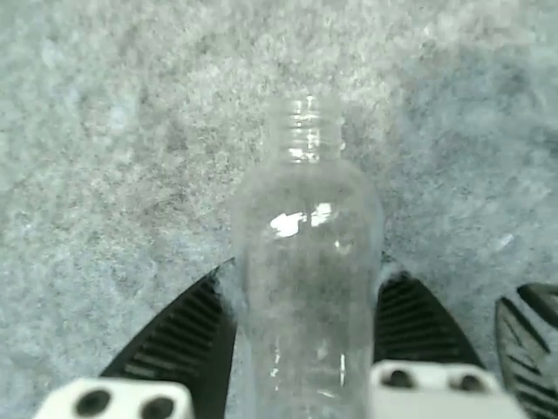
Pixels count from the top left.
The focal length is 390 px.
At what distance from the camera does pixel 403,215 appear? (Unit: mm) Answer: approx. 144 millimetres
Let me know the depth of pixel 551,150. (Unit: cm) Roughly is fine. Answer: approx. 13 centimetres
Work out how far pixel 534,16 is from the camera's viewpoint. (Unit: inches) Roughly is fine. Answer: approx. 5 inches
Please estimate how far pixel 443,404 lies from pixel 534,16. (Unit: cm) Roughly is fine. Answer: approx. 11 centimetres
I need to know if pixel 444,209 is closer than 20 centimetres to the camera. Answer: yes
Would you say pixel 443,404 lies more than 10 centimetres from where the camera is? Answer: no
